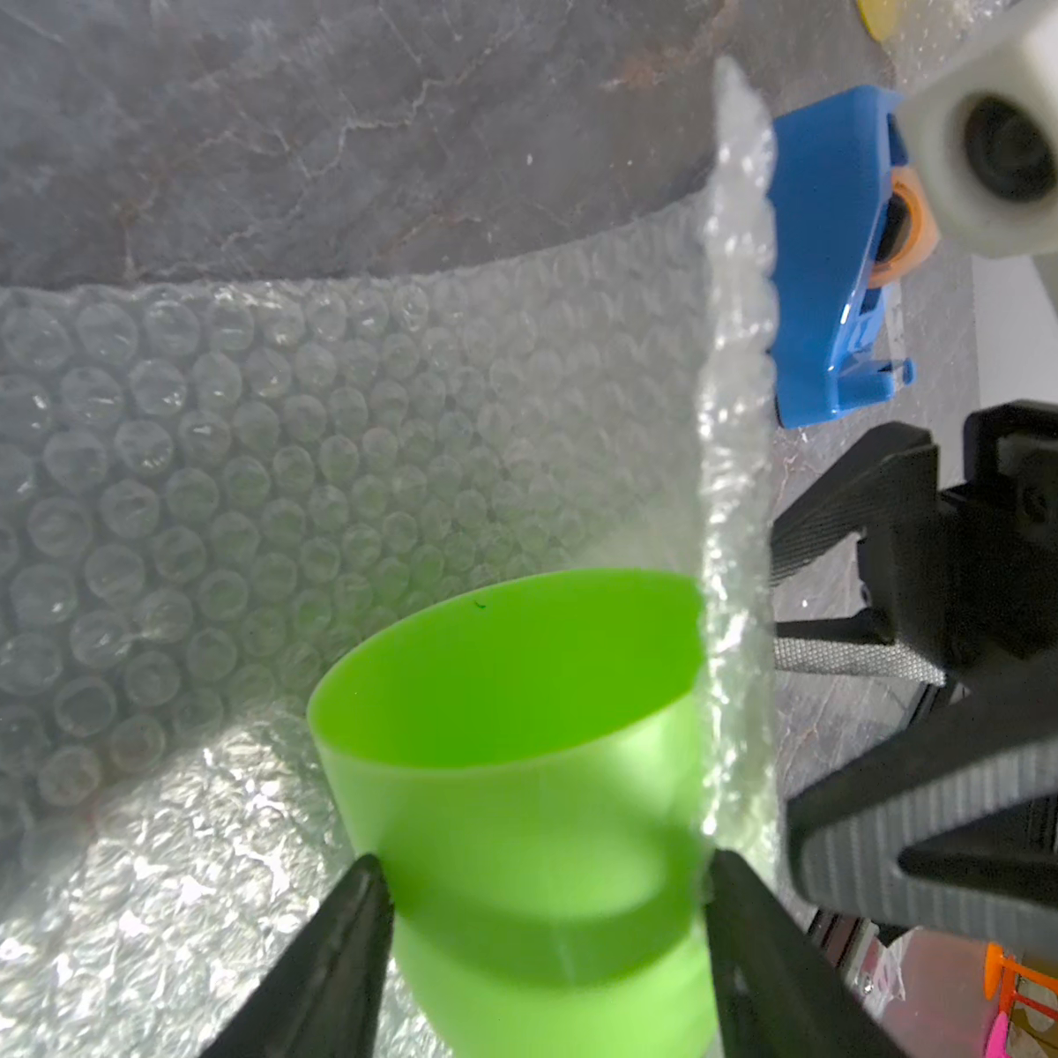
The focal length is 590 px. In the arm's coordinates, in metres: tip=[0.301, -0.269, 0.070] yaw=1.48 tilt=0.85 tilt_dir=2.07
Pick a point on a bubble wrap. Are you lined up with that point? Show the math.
Bubble wrap: pixel (64, 519)
Where the gripper would land if lowered vertically: (544, 869)
Error right in the picture ≈ -0.054 m
Error up in the picture ≈ 0.053 m
Picture right, in the arm's axes = (cos(yaw), sin(yaw)) = (cos(1.48), sin(1.48)) = (0.091, 0.996)
Picture up, in the arm's axes = (-sin(yaw), cos(yaw)) = (-0.996, 0.091)
Move = error right * picture right + error up * picture up = -0.054 * (0.091, 0.996) + 0.053 * (-0.996, 0.091) = (-0.058, -0.049) m
Goal = tip + move = (0.301, -0.269) + (-0.058, -0.049) = (0.243, -0.318) m
Length of the move = sqrt((-0.058)^2 + (-0.049)^2) = 0.076 m
Lined up (within 0.02 m)? 0.076 >= 0.02, so no
